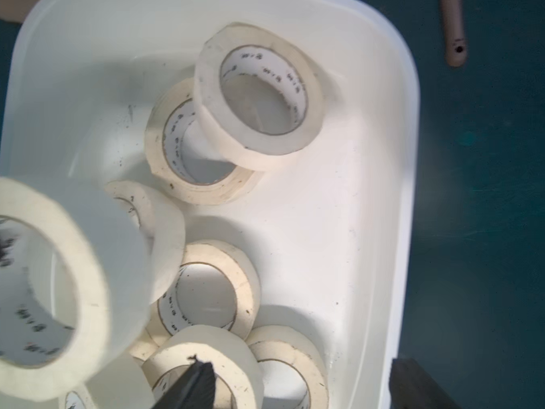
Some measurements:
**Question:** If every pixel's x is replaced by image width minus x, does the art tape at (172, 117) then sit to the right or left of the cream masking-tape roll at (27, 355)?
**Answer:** left

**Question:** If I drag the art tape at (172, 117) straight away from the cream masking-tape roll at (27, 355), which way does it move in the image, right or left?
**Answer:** right

